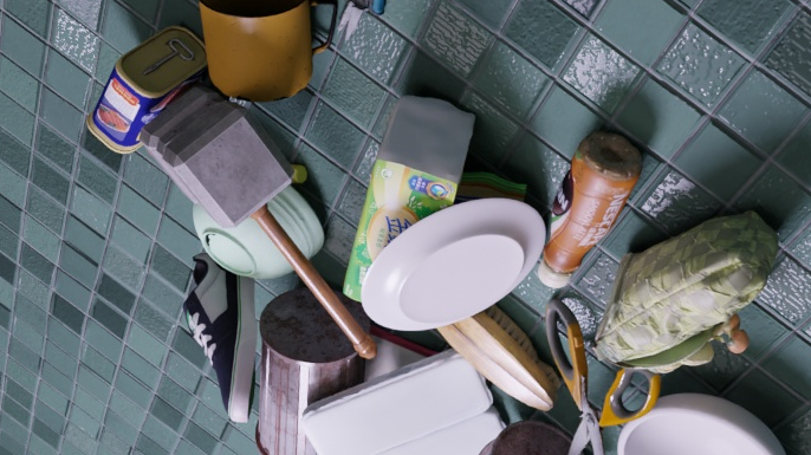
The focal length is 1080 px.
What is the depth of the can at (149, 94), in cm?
109.6
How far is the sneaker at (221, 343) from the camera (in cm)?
120.6
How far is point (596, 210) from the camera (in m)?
0.95
